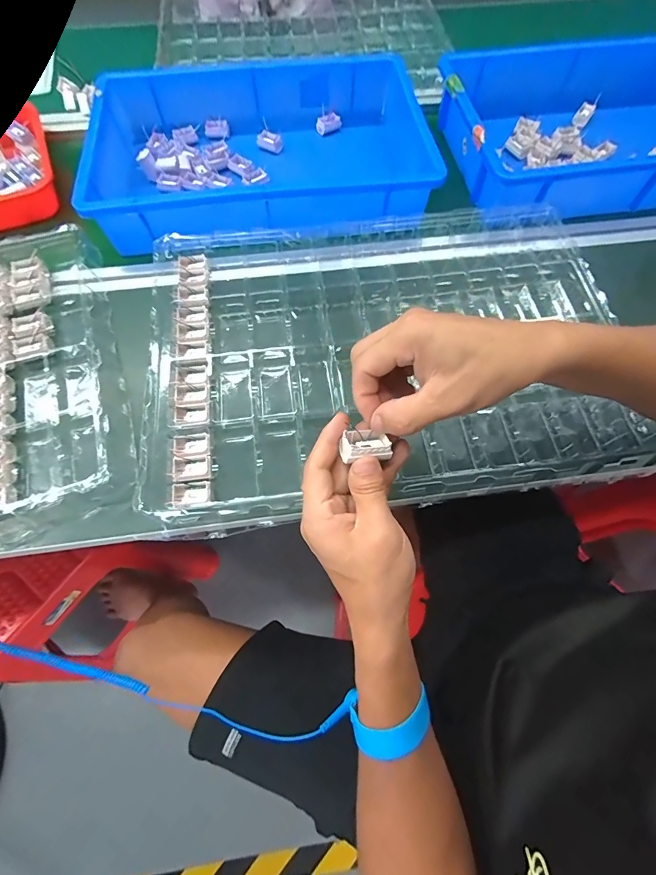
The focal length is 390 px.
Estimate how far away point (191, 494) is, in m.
0.350
